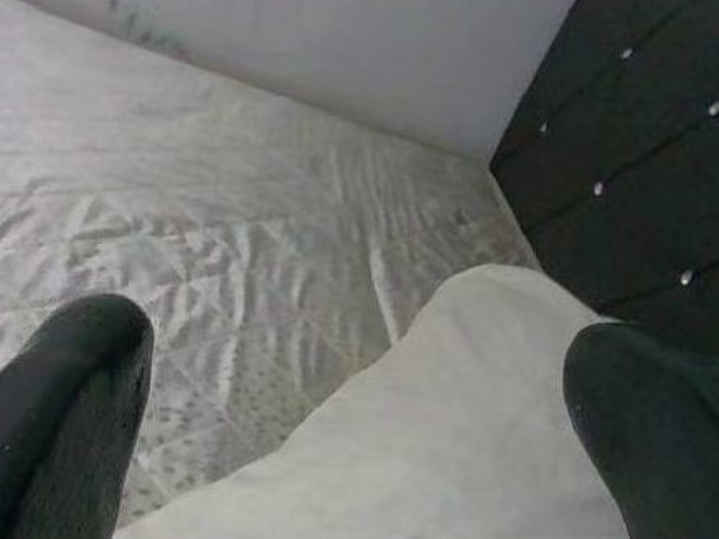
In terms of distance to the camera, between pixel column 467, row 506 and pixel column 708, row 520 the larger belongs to pixel column 467, row 506.
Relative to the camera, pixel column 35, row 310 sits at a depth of 0.645 metres.
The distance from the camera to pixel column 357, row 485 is 0.448 metres.
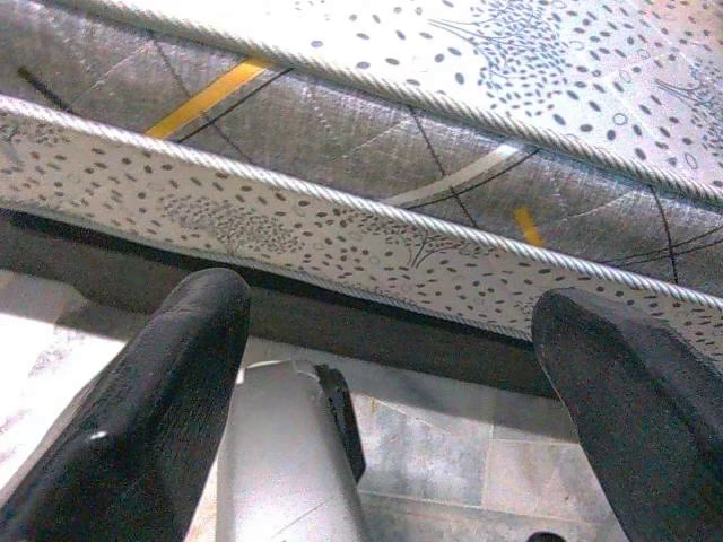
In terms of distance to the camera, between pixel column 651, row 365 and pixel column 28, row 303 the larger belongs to pixel column 28, row 303.
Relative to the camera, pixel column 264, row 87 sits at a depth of 0.241 metres.
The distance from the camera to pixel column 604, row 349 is 0.077 metres.
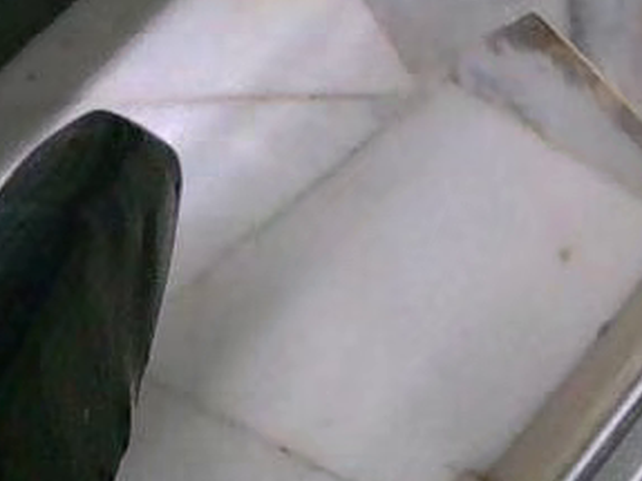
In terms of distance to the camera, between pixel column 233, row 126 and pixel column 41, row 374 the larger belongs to pixel column 233, row 126.
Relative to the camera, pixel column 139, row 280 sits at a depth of 0.092 metres.
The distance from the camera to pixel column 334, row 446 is 0.693 metres.
